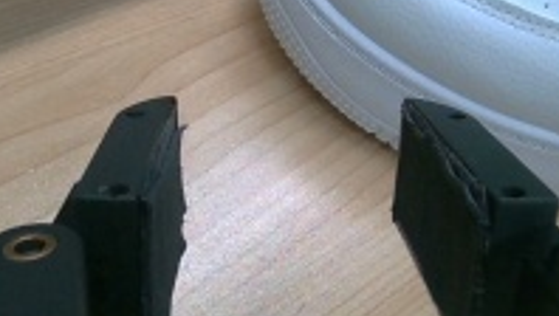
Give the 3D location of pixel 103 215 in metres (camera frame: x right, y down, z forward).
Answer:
(-0.023, 0.008, 0.079)

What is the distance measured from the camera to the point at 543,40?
168 millimetres

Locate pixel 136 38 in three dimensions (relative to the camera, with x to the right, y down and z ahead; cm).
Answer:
(-4.6, -3.8, 19.5)

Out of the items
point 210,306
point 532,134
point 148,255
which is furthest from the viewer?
point 532,134

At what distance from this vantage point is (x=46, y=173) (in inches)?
6.39

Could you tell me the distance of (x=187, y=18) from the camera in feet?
0.671

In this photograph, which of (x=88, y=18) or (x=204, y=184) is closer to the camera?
(x=204, y=184)

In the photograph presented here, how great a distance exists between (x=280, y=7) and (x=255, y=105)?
31mm

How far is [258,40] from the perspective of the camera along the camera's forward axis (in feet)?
0.680

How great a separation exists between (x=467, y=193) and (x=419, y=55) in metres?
0.094

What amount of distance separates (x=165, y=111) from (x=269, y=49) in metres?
0.108

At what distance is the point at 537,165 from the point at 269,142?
0.080 m

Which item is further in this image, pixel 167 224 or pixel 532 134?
pixel 532 134

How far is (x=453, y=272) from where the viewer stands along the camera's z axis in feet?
0.295

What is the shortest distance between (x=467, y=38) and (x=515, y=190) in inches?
3.75

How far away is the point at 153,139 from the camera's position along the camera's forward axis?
0.308ft

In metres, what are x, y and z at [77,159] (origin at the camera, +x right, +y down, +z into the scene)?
(-0.056, 0.000, 0.167)

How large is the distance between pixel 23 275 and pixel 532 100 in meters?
0.147

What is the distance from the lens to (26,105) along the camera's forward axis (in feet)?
0.562

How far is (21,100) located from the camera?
0.172 m

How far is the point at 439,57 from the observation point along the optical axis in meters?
0.170

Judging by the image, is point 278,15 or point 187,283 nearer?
point 187,283

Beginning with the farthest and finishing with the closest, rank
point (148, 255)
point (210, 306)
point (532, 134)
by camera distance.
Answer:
point (532, 134), point (210, 306), point (148, 255)
